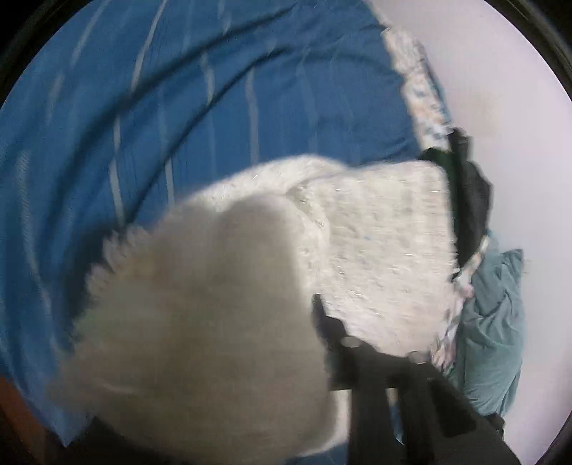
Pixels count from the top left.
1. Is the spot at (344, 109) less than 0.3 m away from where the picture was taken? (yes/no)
Yes
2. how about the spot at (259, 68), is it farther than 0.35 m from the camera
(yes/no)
No
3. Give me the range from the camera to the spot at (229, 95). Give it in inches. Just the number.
5.3
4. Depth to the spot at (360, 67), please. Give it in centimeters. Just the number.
24.1
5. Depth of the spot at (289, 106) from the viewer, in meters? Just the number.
0.170
